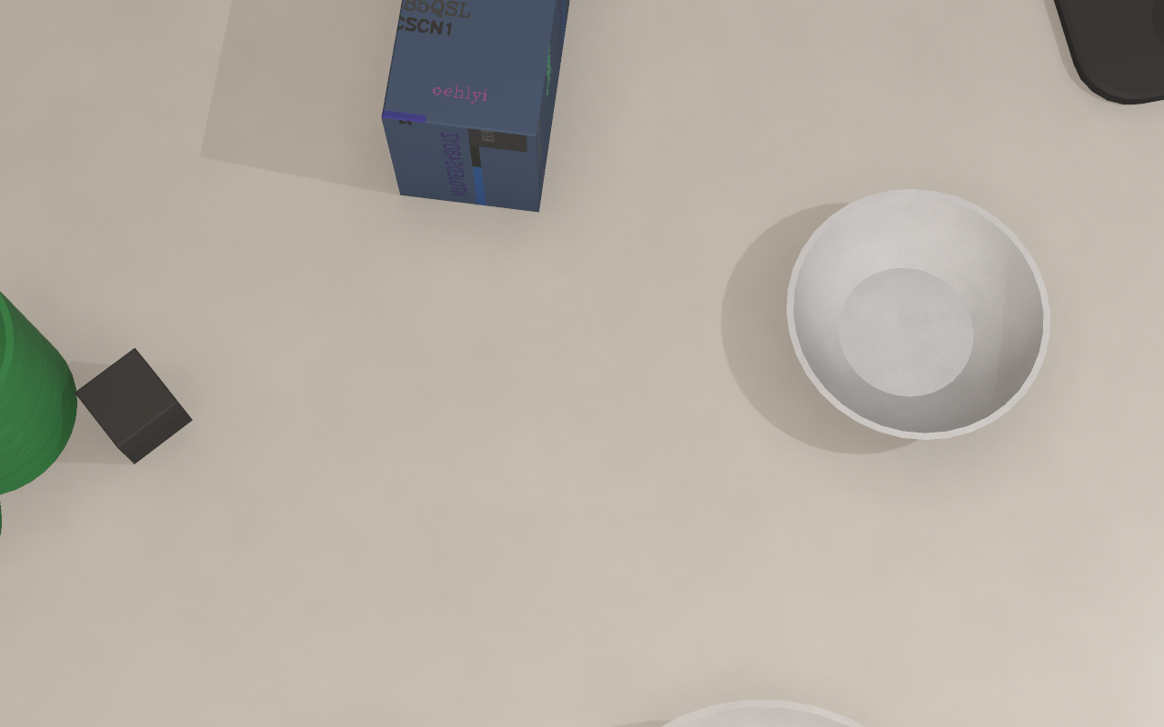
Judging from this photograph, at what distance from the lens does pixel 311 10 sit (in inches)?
32.88

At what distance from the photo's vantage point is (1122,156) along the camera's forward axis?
81.7 cm

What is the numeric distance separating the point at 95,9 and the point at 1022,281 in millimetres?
453

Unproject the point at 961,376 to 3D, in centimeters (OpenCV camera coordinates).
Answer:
(17.0, 0.6, 78.1)

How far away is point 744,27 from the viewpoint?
2.738ft

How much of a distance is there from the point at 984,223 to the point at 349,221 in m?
0.288

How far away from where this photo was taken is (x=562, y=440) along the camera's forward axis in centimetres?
77.6

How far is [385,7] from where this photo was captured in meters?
0.836

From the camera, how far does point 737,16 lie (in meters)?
0.836

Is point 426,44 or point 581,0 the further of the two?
point 581,0

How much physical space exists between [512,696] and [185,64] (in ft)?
1.101

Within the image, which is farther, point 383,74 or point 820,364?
point 383,74

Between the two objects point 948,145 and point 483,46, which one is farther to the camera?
point 948,145

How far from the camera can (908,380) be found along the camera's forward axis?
0.781 metres

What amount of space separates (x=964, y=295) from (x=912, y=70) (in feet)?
0.381

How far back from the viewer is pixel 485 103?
0.727 m

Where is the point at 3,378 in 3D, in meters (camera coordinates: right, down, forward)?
(-0.228, 0.006, 0.685)
